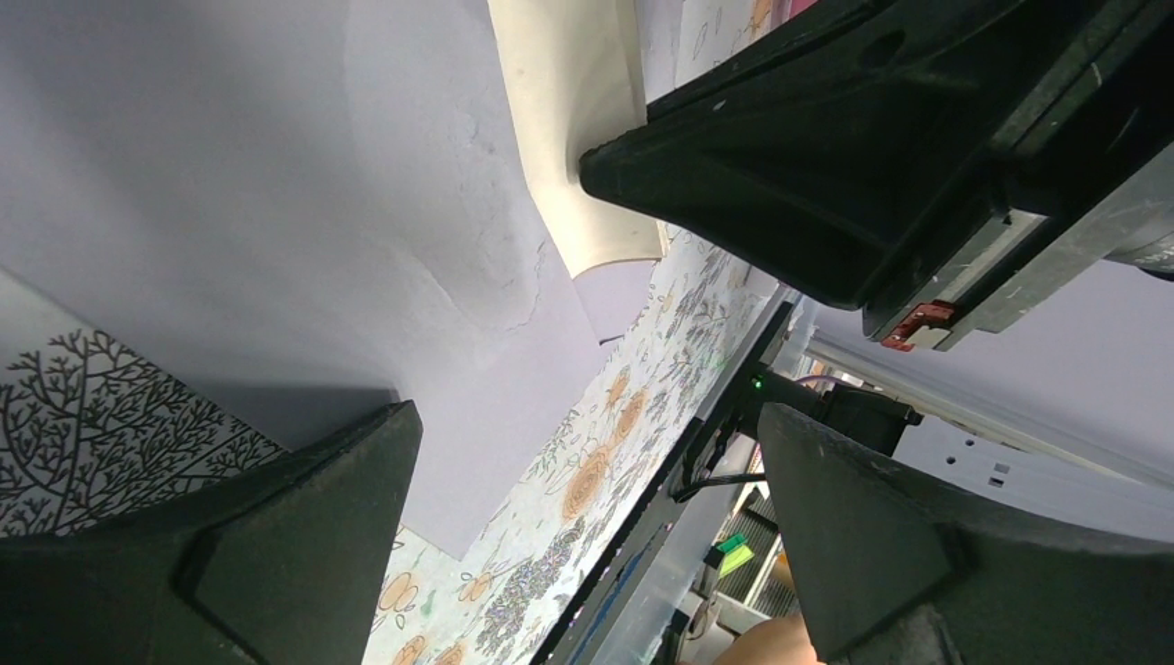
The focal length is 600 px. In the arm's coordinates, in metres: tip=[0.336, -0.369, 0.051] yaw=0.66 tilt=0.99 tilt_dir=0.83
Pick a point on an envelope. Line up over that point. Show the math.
Envelope: pixel (277, 208)
Where the gripper would land: (466, 355)
Error right in the picture ≈ -0.035 m
Error up in the picture ≈ 0.063 m
Picture right, in the arm's axes = (cos(yaw), sin(yaw)) = (cos(0.66), sin(0.66)) = (0.790, 0.613)
Picture up, in the arm's axes = (-sin(yaw), cos(yaw)) = (-0.613, 0.790)
Move = error right * picture right + error up * picture up = -0.035 * (0.790, 0.613) + 0.063 * (-0.613, 0.790) = (-0.066, 0.028) m
New position = tip + move = (0.336, -0.369) + (-0.066, 0.028) = (0.270, -0.341) m
Distance to move = sqrt((-0.066)^2 + 0.028^2) = 0.072 m
Already lined up (within 0.02 m)? 0.072 >= 0.02, so no
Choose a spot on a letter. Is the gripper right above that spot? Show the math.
Letter: pixel (575, 125)
Where the gripper would land: (466, 355)
Error right in the picture ≈ 0.042 m
Error up in the picture ≈ 0.052 m
Picture right, in the arm's axes = (cos(yaw), sin(yaw)) = (cos(0.66), sin(0.66)) = (0.790, 0.613)
Picture up, in the arm's axes = (-sin(yaw), cos(yaw)) = (-0.613, 0.790)
Move = error right * picture right + error up * picture up = 0.042 * (0.790, 0.613) + 0.052 * (-0.613, 0.790) = (0.001, 0.067) m
New position = tip + move = (0.336, -0.369) + (0.001, 0.067) = (0.337, -0.302) m
Distance to move = sqrt(0.001^2 + 0.067^2) = 0.067 m
Lined up (within 0.02 m)? 0.067 >= 0.02, so no
